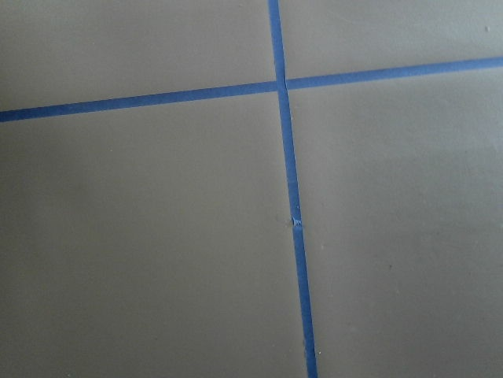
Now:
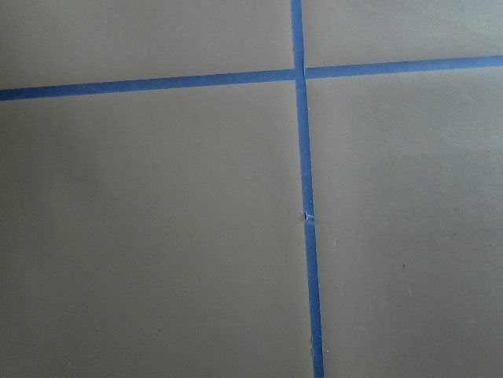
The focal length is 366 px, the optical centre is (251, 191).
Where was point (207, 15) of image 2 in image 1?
[191, 33]
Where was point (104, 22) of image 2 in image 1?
[92, 43]
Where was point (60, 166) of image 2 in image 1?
[54, 183]
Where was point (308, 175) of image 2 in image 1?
[294, 182]
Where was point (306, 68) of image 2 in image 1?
[287, 80]
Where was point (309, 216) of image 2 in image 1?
[296, 222]
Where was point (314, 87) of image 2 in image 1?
[296, 97]
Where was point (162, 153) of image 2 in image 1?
[152, 167]
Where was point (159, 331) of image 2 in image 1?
[155, 339]
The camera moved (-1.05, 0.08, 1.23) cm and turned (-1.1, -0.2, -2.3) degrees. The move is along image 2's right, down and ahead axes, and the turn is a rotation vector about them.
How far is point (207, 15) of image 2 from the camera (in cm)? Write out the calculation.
Same point in image 1: (191, 33)
Lens distortion: small
Corrected for the turn = (191, 33) rotated by (1.1, 0.2, 2.3) degrees = (198, 22)
Shift in x = 198 - 207 = -9 px, too small to triangulate
Estimated depth ≈ 33.4 cm
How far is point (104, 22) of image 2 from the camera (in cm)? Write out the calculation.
Same point in image 1: (92, 43)
Lens distortion: small
Corrected for the turn = (92, 43) rotated by (1.1, 0.2, 2.3) degrees = (98, 29)
Shift in y = 29 - 22 = 7 px, too small to triangulate
Estimated depth ≈ 33.3 cm
